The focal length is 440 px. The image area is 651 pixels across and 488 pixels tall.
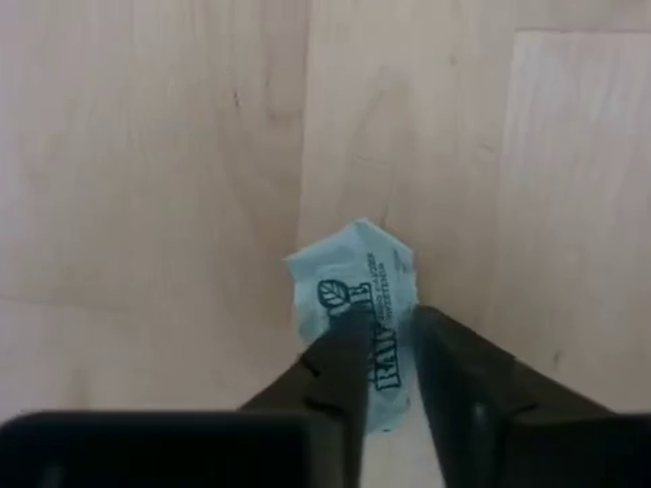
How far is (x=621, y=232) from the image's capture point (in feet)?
0.298

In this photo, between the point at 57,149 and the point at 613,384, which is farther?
the point at 57,149

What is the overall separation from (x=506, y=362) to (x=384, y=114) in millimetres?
58

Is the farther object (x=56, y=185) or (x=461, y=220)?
(x=56, y=185)

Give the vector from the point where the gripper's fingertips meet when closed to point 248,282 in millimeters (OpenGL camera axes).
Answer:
(-35, 10, -1)

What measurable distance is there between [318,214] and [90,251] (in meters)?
0.062

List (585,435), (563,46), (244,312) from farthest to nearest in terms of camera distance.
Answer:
(244,312) → (563,46) → (585,435)

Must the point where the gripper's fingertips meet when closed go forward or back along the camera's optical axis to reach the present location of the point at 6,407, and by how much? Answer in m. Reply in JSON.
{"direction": "forward", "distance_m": 0.022}

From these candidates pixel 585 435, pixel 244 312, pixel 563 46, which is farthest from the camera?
pixel 244 312

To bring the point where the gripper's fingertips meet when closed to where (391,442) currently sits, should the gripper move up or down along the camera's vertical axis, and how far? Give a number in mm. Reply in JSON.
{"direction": "down", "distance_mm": 30}

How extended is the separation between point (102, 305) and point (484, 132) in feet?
0.346

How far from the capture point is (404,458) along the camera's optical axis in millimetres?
107

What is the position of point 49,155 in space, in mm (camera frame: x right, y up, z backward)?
(-71, 23, -117)

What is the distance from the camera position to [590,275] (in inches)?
3.66

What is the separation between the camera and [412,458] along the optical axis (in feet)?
0.350

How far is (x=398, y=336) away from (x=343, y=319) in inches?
0.50

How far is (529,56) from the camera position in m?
0.090

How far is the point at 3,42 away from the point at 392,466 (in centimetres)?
14.6

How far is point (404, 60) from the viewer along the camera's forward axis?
96 mm

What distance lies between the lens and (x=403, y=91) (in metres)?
0.097

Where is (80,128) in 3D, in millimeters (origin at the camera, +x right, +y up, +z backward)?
(-62, 29, -114)

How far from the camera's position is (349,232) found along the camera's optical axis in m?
0.099

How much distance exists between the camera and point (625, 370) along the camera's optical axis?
94 millimetres

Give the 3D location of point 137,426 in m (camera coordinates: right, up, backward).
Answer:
(-0.015, -0.015, -0.035)

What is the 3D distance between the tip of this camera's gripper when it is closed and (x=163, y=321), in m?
0.059

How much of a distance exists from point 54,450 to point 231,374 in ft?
0.260

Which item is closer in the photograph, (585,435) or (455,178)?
(585,435)
